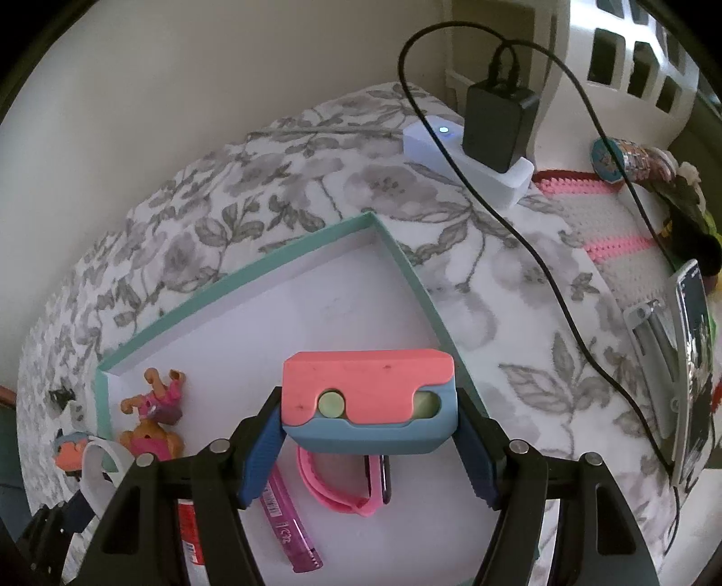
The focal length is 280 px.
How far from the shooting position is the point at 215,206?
0.25 metres

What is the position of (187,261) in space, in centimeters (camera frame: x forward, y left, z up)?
(22.4, 17.1, 5.4)

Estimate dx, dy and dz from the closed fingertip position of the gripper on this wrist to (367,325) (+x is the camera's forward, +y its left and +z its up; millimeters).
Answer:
(42, 0, 32)

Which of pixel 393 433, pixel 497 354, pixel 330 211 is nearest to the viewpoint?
pixel 393 433

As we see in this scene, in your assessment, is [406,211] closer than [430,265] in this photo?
No

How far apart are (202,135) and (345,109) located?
227mm

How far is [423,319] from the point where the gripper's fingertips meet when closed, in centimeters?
6.0

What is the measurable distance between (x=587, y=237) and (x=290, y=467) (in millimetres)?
295

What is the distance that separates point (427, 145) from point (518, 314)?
0.510ft

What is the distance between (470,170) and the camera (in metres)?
0.18

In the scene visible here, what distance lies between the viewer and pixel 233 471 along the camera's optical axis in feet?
0.21

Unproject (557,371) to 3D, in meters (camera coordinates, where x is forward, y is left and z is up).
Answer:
(0.143, -0.121, -0.034)

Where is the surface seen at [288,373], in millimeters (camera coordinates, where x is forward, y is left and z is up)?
(102, 30, -21)

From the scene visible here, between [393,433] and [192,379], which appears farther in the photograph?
[192,379]

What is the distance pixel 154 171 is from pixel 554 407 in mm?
577

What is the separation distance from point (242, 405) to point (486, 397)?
0.500 ft

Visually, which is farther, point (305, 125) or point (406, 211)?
point (305, 125)

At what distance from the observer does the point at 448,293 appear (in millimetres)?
174

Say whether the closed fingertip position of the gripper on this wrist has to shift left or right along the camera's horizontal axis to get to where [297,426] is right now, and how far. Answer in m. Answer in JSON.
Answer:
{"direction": "left", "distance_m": 0.026}

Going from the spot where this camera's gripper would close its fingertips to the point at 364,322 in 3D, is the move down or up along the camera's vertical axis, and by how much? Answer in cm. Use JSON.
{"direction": "up", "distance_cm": 3.4}

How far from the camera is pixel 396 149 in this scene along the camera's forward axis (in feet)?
0.77

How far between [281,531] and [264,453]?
0.09 metres

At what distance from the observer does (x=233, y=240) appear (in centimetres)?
22.3

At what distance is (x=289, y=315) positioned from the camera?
0.598ft

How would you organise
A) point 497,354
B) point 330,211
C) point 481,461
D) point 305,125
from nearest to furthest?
point 481,461, point 497,354, point 330,211, point 305,125

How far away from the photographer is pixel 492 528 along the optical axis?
113 mm

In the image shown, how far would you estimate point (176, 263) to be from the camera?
22.5 centimetres
